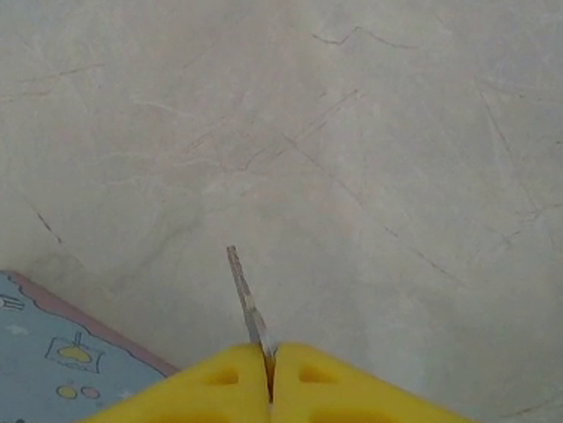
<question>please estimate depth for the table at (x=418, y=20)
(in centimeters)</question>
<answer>15.8 centimeters</answer>
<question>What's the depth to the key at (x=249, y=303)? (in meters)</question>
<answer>0.166 meters</answer>
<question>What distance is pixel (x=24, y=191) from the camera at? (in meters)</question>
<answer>0.222 meters</answer>
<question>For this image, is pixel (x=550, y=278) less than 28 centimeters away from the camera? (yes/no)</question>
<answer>yes</answer>
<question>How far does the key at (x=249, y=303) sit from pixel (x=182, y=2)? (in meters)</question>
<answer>0.106 meters</answer>
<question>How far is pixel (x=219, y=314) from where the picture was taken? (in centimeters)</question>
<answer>17.4 centimeters</answer>
